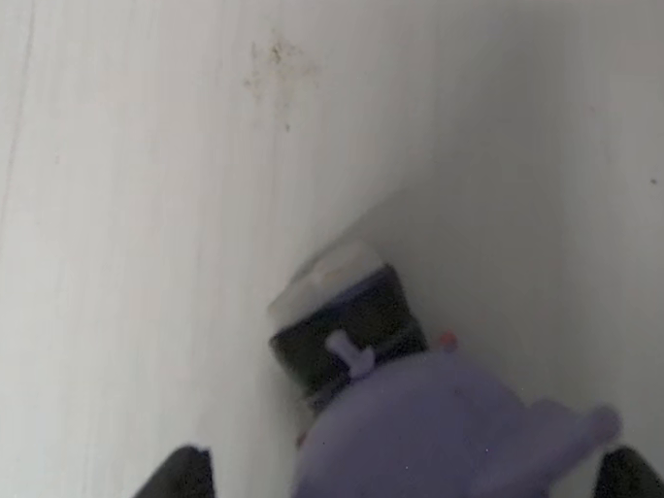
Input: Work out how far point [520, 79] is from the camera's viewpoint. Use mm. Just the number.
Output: 116
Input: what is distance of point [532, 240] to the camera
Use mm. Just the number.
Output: 116
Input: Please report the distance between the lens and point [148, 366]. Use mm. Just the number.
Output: 126
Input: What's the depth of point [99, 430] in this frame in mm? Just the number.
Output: 127
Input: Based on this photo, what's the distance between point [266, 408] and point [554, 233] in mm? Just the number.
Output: 58
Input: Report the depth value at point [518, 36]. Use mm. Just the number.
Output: 115
